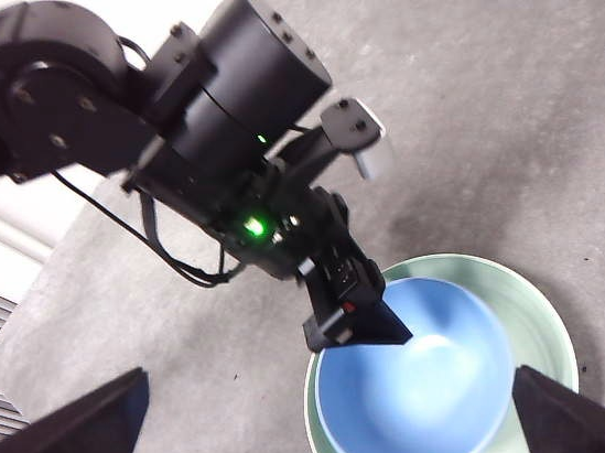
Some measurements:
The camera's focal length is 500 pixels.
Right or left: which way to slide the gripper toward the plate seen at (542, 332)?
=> right
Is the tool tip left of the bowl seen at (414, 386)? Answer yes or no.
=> yes
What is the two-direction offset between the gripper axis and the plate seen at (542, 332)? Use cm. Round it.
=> 15 to the right; 10 down
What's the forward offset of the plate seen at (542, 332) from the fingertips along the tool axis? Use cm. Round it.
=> 20
